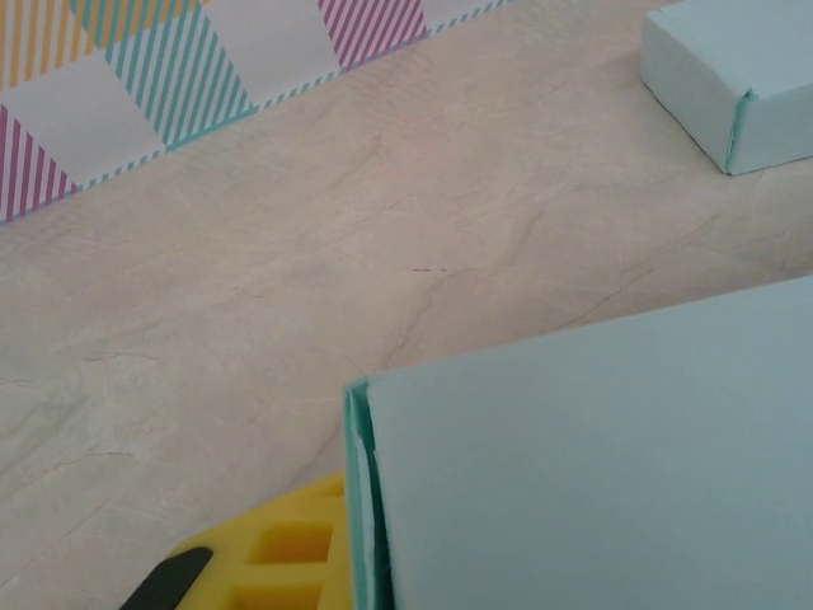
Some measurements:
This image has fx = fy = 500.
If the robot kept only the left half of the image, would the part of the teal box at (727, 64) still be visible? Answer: no
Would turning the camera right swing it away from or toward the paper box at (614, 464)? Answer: toward
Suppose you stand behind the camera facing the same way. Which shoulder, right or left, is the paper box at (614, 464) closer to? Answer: right
